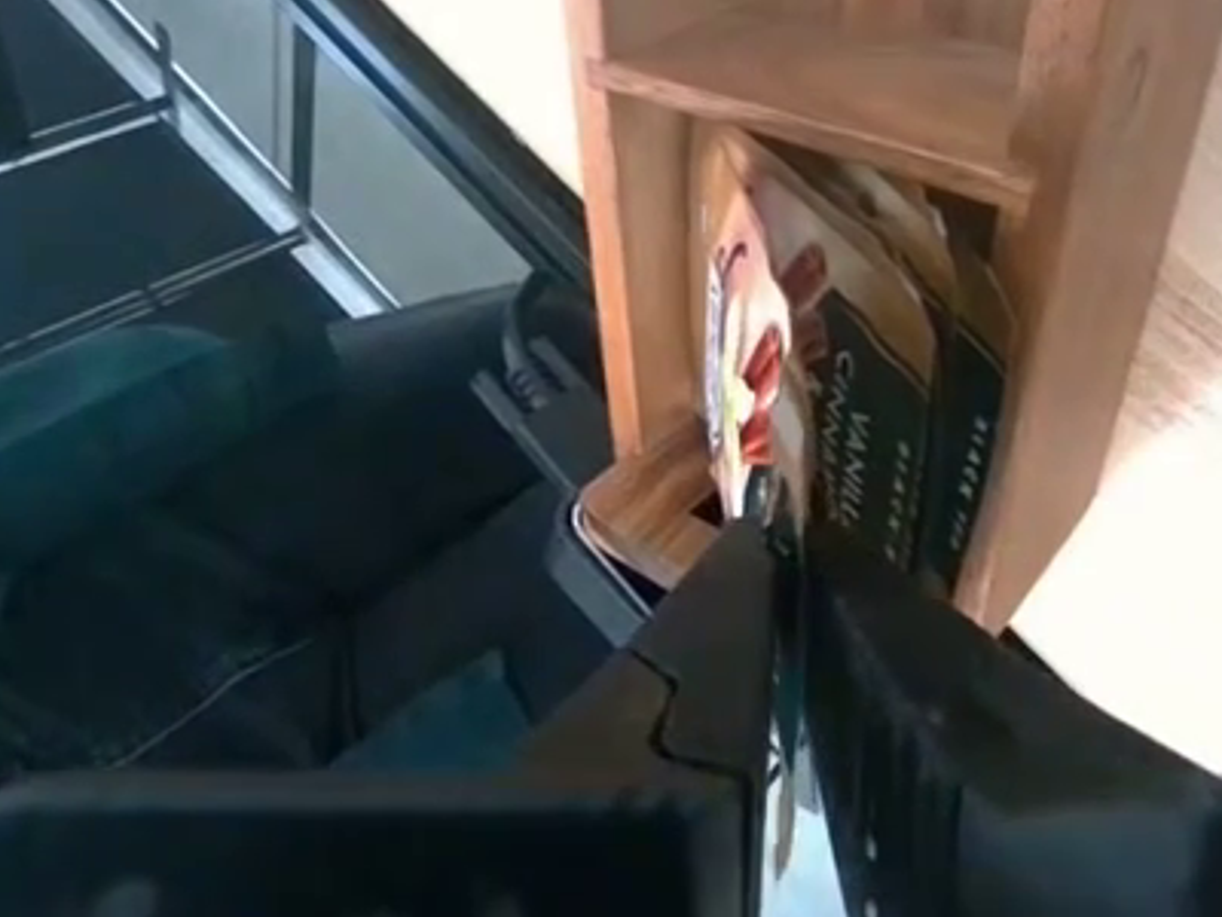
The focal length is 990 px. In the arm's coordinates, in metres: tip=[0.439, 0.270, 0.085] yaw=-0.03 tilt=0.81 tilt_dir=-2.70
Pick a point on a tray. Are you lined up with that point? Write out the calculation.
Tray: at (1073, 209)
Where the gripper would land if it went straight down: (926, 446)
Error right in the image ≈ 0.005 m
Error up in the image ≈ 0.029 m
Image right, in the arm's axes = (cos(yaw), sin(yaw)) = (cos(-0.03), sin(-0.03)) = (1.000, -0.030)
Image up, in the arm's axes = (-sin(yaw), cos(yaw)) = (0.030, 1.000)
Move = error right × image right + error up × image up = 0.005 × (1.000, -0.030) + 0.029 × (0.030, 1.000) = (0.006, 0.029) m
Target = tip + move = (0.439, 0.270) + (0.006, 0.029) = (0.445, 0.299) m
Length of the move = √(0.006² + 0.029²) = 0.030 m
Lined up (within 0.02 m)? 0.030 ≥ 0.02, so no
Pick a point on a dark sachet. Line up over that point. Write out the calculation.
Dark sachet: at (905, 469)
Where the gripper would land if it went straight down: (926, 446)
Error right in the image ≈ -0.002 m
Error up in the image ≈ -0.005 m
Image right, in the arm's axes = (cos(yaw), sin(yaw)) = (cos(-0.03), sin(-0.03)) = (1.000, -0.030)
Image up, in the arm's axes = (-sin(yaw), cos(yaw)) = (0.030, 1.000)
Move = error right × image right + error up × image up = -0.002 × (1.000, -0.030) + (-0.005) × (0.030, 1.000) = (-0.002, -0.005) m
Target = tip + move = (0.439, 0.270) + (-0.002, -0.005) = (0.437, 0.265) m
Length of the move = √((-0.002)² + (-0.005)²) = 0.005 m
Lined up before the move (within 0.02 m)? 0.005 < 0.02, so yes
